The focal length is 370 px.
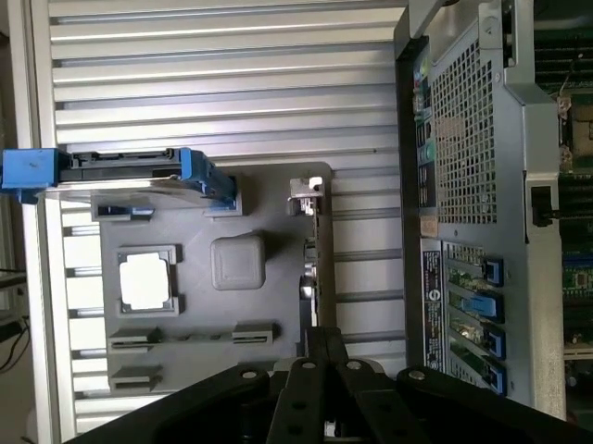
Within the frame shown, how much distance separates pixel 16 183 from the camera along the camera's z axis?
18.7 cm

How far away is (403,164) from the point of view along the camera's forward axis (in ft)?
1.078

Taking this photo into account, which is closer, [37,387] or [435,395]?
[435,395]

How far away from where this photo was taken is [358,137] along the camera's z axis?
34.4 cm

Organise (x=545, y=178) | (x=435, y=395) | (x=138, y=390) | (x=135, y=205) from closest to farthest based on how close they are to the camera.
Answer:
1. (x=435, y=395)
2. (x=545, y=178)
3. (x=135, y=205)
4. (x=138, y=390)

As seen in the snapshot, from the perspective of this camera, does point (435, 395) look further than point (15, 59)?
No

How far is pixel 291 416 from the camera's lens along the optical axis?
0.257ft

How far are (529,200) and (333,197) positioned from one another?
18.8cm

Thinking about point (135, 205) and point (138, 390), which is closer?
point (135, 205)

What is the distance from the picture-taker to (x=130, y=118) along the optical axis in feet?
1.135

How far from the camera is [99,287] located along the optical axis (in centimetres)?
34.3

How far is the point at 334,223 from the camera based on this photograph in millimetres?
346

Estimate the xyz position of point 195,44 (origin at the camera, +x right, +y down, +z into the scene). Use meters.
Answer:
(-0.095, -0.173, 0.344)

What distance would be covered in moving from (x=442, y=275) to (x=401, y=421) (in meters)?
0.278

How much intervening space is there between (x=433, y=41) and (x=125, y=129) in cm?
28.3

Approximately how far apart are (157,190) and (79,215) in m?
0.180

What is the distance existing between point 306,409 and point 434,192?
249mm

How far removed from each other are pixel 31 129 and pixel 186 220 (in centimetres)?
17.4

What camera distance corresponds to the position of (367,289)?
34.6 cm

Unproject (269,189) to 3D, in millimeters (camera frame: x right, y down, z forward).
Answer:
(-25, -35, 340)

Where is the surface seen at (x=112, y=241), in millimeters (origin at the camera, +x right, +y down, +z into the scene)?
(-172, 15, 340)

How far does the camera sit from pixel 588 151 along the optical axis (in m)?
0.322

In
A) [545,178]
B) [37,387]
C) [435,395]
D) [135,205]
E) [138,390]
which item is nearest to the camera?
[435,395]
